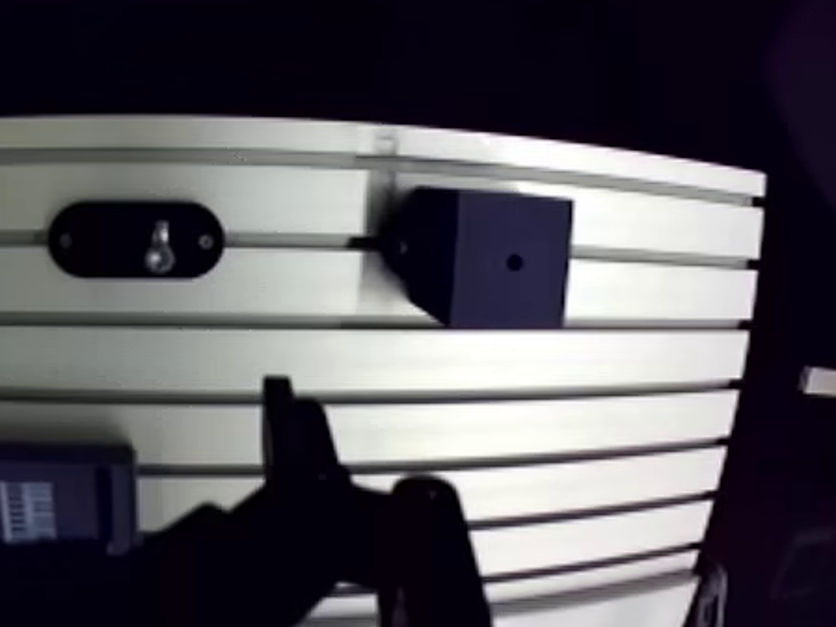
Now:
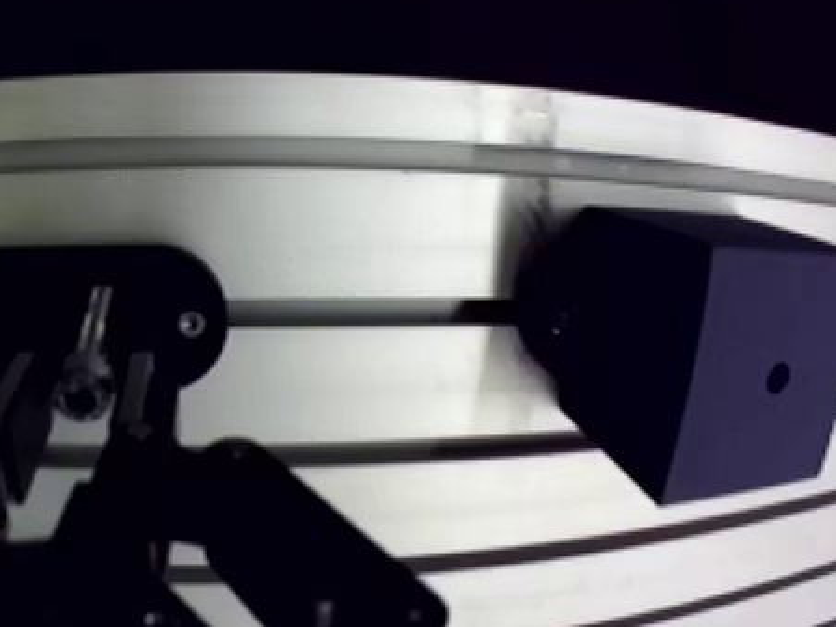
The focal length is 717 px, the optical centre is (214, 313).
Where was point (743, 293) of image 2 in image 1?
[483, 215]
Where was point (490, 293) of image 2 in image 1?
[363, 232]
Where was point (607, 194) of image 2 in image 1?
[429, 179]
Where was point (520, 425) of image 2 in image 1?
[386, 309]
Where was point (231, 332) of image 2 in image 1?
[225, 250]
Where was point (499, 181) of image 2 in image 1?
[366, 173]
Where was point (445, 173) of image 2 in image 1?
[337, 169]
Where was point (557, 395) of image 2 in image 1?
[407, 291]
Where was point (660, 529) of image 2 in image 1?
[494, 392]
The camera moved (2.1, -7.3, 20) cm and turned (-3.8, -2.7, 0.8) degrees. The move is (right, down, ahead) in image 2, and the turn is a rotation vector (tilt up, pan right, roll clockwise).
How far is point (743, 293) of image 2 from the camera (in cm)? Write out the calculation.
Match in image 1: (483, 215)
Lens distortion: too large to triangulate
Estimated depth: about 14.9 cm
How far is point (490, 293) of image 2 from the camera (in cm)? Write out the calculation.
Match in image 1: (363, 232)
Lens distortion: too large to triangulate
Estimated depth: about 22.2 cm
